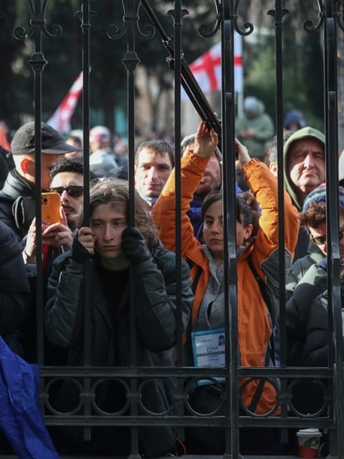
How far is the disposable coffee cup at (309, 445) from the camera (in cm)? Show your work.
Edges: (309, 428), (309, 458)
Real span ≈ 12.4 cm
Span in the image = 458 - 428 = 30 px
Focal length ≈ 2260 px
Depth = focal length × real span / span in the image = 2260 × 12.4 / 30 = 934.1 cm
